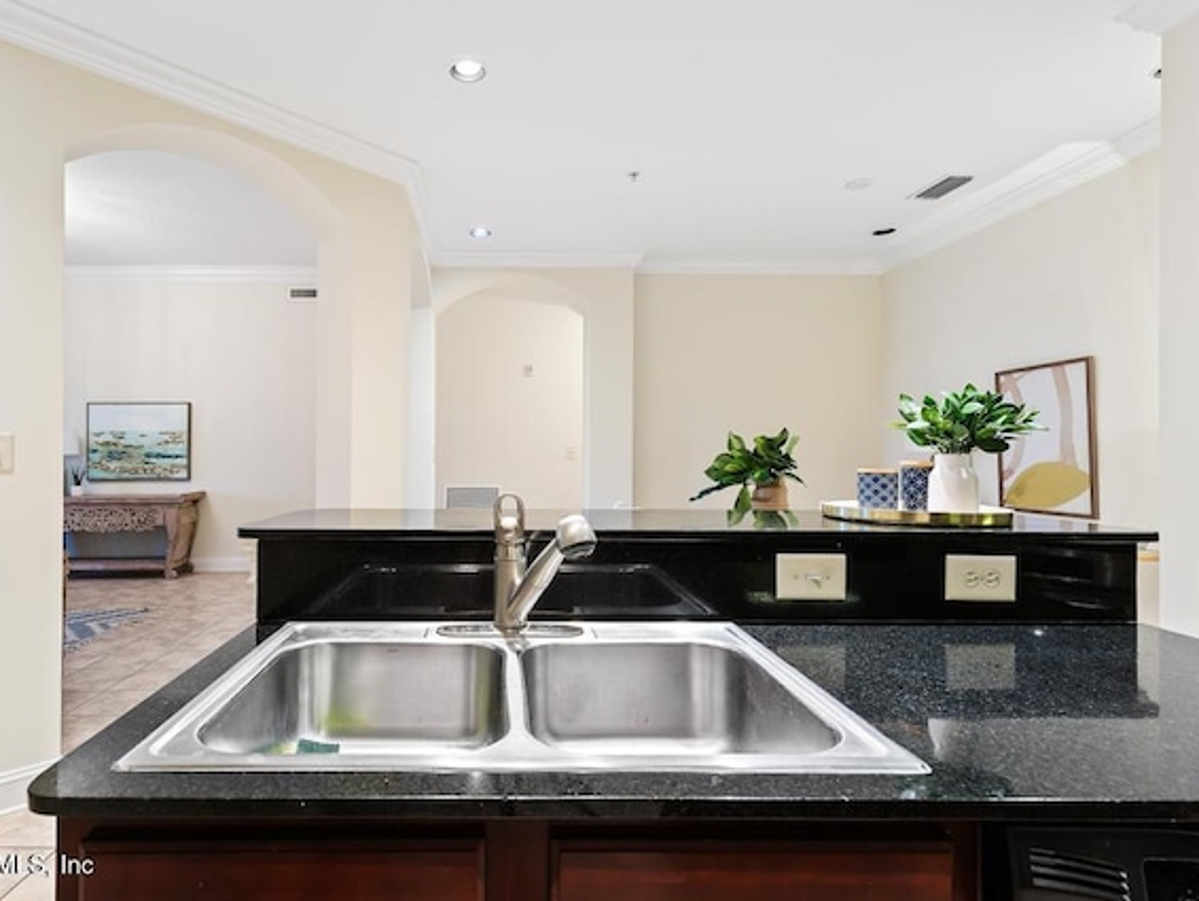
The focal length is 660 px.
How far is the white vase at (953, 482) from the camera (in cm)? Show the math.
Edges: (953, 453), (953, 513)
Real size ≈ 11.5 cm
Size in pixels = 513 − 453 = 60 px
Depth = focal length × real size ÷ size in pixels = 660 × 11.5 ÷ 60 = 126.5 cm
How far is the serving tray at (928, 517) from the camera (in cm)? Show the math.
Edges: (820, 511), (1013, 520)
Real size ≈ 35.1 cm
Size in pixels = √((1013 − 820)² + (520 − 511)²) = 193 px
Depth = focal length × real size ÷ size in pixels = 660 × 35.1 ÷ 193 = 120.0 cm
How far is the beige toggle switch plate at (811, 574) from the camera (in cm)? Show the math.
Edges: (774, 577), (847, 577)
Real size ≈ 12.1 cm
Size in pixels = 847 − 774 = 73 px
Depth = focal length × real size ÷ size in pixels = 660 × 12.1 ÷ 73 = 109.4 cm
